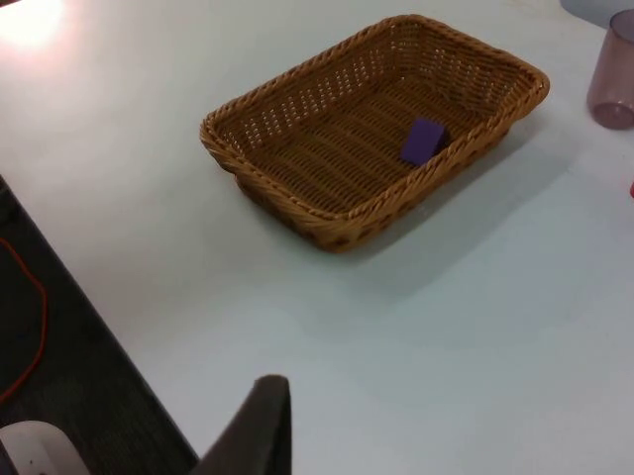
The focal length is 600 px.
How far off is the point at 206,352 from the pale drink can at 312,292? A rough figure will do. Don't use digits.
No pale drink can in view
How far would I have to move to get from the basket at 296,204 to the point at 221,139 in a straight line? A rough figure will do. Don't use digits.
Five inches
